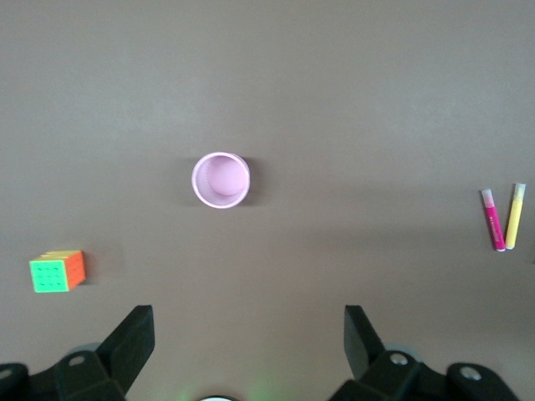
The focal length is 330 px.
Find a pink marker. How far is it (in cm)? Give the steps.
Position in the image: (492, 219)
Endpoints: (485, 189), (501, 250)
Span in pixels = sqrt((501 - 485)^2 + (250 - 189)^2) = 63 px
Real span: about 12.9 cm
Distance from the camera = focal length * real span / span in pixels = 330 * 12.9 / 63 = 67.6 cm
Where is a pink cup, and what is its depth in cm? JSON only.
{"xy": [221, 180], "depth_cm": 60.5}
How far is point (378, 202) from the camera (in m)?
0.625
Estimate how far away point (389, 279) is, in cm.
65.3
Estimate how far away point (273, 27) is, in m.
0.563
